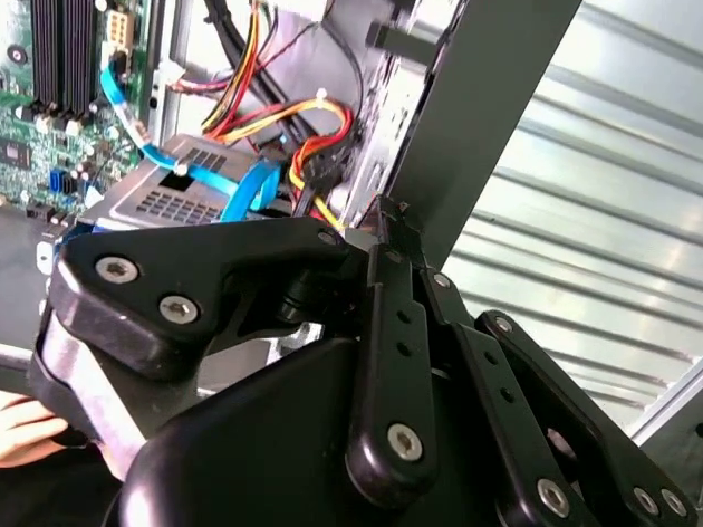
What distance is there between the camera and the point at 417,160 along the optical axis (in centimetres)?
16.8

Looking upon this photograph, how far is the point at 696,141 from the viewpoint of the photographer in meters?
0.343

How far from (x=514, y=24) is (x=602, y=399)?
0.481 m

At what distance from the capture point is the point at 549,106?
328 millimetres

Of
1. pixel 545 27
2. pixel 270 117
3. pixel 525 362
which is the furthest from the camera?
pixel 270 117

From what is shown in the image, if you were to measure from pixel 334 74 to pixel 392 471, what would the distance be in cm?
29.6

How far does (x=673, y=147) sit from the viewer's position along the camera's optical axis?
34.6 centimetres

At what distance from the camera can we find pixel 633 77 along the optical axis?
318 mm

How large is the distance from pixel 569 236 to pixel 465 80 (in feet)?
0.921

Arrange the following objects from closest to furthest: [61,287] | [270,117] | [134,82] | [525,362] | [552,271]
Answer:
[61,287]
[525,362]
[270,117]
[134,82]
[552,271]

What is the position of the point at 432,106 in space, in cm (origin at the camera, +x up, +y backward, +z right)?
(5.7, -15.8, 2.9)

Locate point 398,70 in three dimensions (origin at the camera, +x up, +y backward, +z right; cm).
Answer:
(6.9, -15.7, 1.7)

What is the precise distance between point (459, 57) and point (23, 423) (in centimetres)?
49.9

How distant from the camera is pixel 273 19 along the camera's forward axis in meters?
0.271

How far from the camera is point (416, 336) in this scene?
0.297 feet

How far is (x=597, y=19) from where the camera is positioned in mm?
297

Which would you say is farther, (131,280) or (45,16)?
(45,16)

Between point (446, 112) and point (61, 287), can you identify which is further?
point (446, 112)

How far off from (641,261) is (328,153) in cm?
31.6

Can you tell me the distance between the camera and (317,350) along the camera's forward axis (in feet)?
0.278

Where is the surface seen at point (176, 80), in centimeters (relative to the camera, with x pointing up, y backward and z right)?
(12.2, -29.3, -11.7)

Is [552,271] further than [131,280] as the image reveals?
Yes

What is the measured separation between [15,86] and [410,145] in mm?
294
